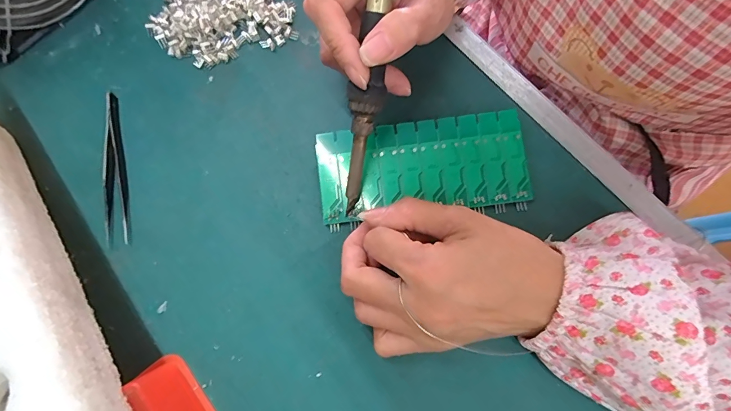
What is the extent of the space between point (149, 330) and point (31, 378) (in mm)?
97

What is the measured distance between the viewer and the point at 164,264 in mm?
258

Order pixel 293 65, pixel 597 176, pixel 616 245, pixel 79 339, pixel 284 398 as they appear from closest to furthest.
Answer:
1. pixel 79 339
2. pixel 616 245
3. pixel 284 398
4. pixel 597 176
5. pixel 293 65

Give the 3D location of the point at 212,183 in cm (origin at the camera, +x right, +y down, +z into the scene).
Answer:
(-11.0, -1.6, 27.0)

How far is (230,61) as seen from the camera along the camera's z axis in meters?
0.297

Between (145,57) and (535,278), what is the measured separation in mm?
326

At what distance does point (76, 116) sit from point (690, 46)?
40.5 centimetres

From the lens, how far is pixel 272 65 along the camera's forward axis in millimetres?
296

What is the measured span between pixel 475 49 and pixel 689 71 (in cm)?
13.0

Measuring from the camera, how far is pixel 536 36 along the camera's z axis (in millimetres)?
291

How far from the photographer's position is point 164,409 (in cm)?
20.8

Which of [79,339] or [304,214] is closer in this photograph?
[79,339]

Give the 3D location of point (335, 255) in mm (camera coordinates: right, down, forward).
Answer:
(-20, 33, 254)

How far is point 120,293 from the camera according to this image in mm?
255

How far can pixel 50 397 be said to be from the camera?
0.493 feet

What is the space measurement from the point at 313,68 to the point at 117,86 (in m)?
0.154

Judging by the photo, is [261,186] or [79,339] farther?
[261,186]

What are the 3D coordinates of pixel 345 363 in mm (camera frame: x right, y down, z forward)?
(-12, 98, 234)

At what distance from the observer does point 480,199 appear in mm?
253

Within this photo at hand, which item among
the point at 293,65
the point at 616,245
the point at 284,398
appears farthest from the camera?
the point at 293,65

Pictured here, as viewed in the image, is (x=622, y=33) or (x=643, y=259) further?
(x=622, y=33)

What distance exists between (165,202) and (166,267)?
45 mm

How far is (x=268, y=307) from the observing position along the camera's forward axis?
246 millimetres
